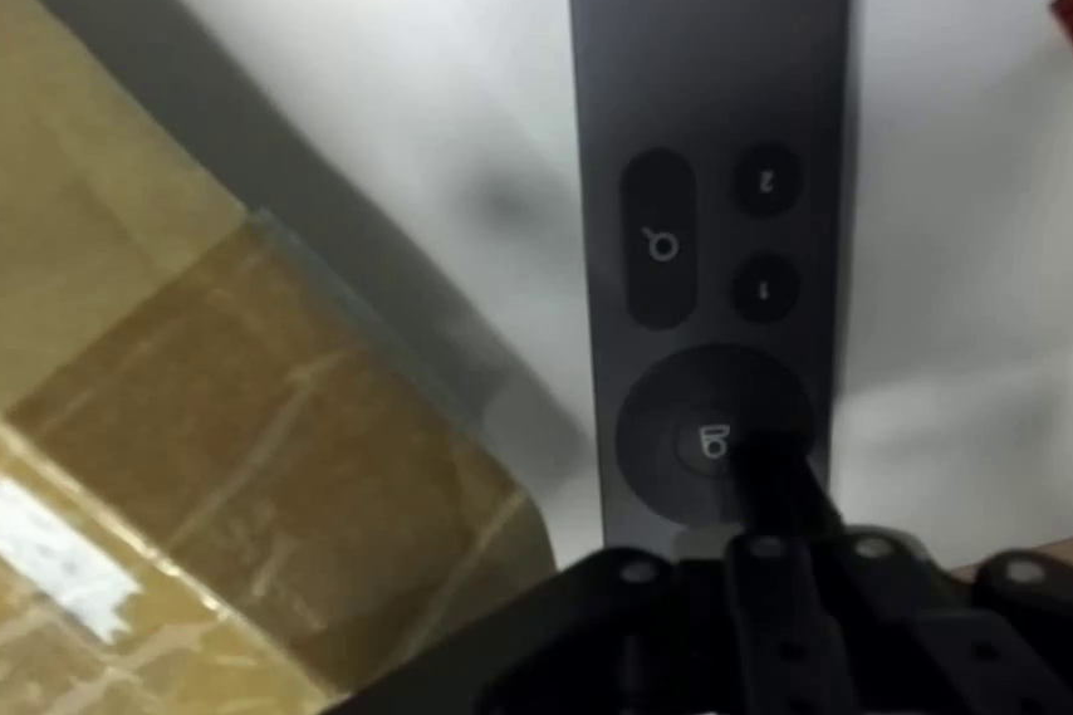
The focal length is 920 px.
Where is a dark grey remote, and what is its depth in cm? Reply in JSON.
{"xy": [709, 91], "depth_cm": 15.6}
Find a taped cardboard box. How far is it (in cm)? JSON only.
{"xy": [163, 454], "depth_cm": 10.9}
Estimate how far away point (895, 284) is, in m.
0.176
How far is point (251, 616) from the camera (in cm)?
11.2
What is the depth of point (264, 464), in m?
0.117
